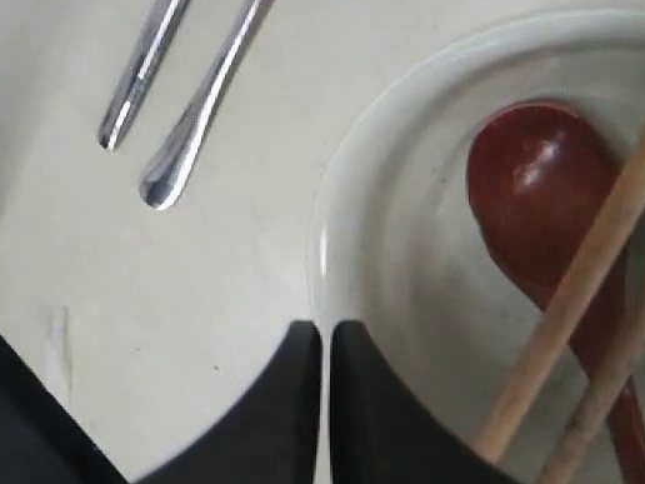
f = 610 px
Operator: Is the surface at column 158, row 73 nearer to the camera than the surface at column 94, row 414, or the other way round?
Robot: the surface at column 158, row 73
Operator: Tell me if the surface at column 400, row 191 is nearer to the camera than 2.9 in. True or false?
Robot: false
Operator: Now determine: the surface at column 188, row 171 or the surface at column 473, row 220, which is farther from the camera?
Robot: the surface at column 188, row 171
Operator: Which is farther out, the surface at column 161, row 59 or the surface at column 336, row 223?
Robot: the surface at column 161, row 59
Operator: Taking depth into account, what's the distance between the surface at column 94, row 414 and the surface at column 161, row 59? No need to be exact.
Robot: 7 in
Operator: How far does the surface at column 336, row 223 sit from the surface at column 473, row 220? No need to be exact.
Robot: 2 in
